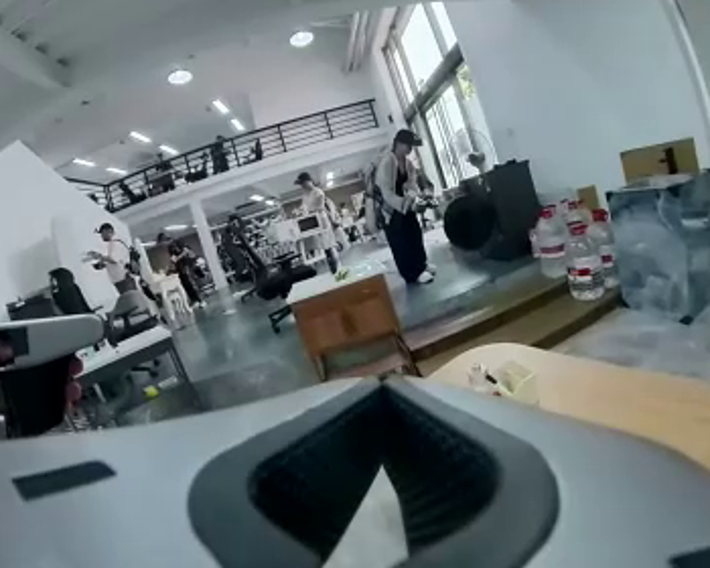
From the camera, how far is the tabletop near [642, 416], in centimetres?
57.8
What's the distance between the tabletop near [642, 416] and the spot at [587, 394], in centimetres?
17.7
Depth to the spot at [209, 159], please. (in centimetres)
580.2
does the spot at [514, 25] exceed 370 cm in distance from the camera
No.
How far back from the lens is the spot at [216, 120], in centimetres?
592.6
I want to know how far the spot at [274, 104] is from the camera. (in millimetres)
5947
